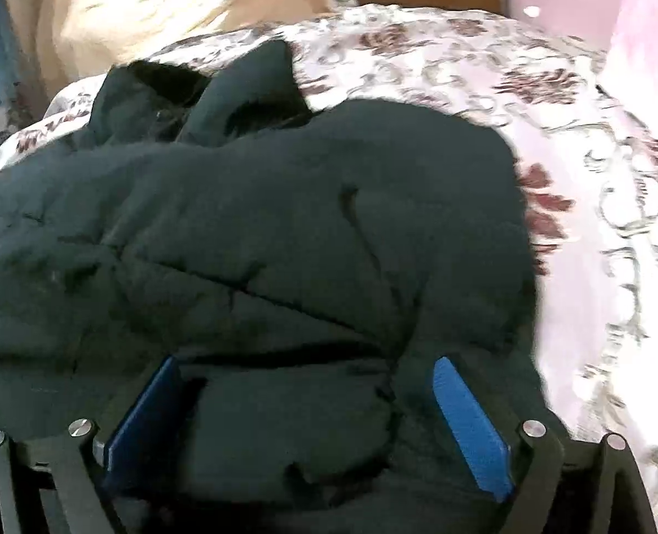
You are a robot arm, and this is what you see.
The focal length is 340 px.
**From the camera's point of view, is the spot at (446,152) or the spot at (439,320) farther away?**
spot at (446,152)

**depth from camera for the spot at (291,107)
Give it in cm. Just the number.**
24.9

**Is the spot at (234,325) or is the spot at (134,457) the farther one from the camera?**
spot at (234,325)

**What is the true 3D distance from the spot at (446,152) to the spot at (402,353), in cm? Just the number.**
12.9

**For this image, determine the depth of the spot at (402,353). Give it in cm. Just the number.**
11.7

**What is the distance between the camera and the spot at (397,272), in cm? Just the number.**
12.6

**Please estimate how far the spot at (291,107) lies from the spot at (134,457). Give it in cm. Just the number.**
25.6

